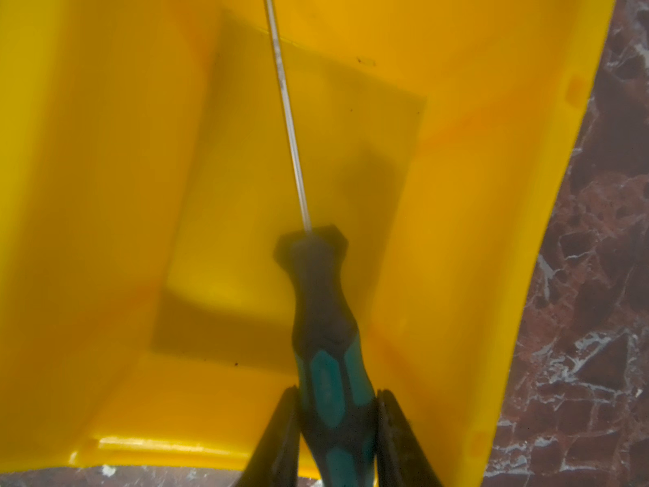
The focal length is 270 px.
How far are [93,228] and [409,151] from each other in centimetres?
13.1

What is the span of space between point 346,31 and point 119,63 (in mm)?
85

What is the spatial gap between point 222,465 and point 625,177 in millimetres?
270

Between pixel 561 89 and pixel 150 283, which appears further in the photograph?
pixel 150 283

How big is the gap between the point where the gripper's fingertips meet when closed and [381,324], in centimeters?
4.4

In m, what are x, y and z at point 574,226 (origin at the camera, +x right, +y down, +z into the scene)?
(0.159, -0.010, 0.165)

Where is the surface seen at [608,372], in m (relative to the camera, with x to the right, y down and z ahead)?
(0.199, 0.084, 0.180)

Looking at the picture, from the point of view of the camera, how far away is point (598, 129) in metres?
0.162

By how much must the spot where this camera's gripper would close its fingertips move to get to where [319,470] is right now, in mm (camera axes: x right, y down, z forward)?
(-6, 5, -23)

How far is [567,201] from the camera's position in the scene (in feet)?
0.533

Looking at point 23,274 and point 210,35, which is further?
point 210,35

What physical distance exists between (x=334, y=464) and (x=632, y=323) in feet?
0.786

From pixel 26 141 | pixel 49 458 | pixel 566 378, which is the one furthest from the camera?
pixel 566 378

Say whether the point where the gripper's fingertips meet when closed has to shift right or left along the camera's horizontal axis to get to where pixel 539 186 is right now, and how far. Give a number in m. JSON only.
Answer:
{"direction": "right", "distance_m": 0.052}

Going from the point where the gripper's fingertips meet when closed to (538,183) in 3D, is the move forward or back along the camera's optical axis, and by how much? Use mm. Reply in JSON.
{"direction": "back", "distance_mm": 25}

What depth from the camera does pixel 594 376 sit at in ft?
0.585

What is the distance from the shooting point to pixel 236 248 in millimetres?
132

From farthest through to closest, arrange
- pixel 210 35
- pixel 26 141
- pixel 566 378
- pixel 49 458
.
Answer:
pixel 566 378, pixel 210 35, pixel 49 458, pixel 26 141

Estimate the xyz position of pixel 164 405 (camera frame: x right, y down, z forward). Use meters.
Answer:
(-0.063, 0.060, 0.111)

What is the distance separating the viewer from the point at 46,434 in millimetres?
85

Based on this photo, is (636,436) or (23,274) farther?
(636,436)

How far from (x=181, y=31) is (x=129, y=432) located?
0.437ft

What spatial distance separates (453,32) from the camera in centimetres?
9.8

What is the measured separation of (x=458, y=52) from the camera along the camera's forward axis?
4.11 inches

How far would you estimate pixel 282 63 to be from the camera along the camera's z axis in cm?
12.7

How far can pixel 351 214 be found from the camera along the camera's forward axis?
139mm

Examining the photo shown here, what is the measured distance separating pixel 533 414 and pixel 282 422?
0.191 metres
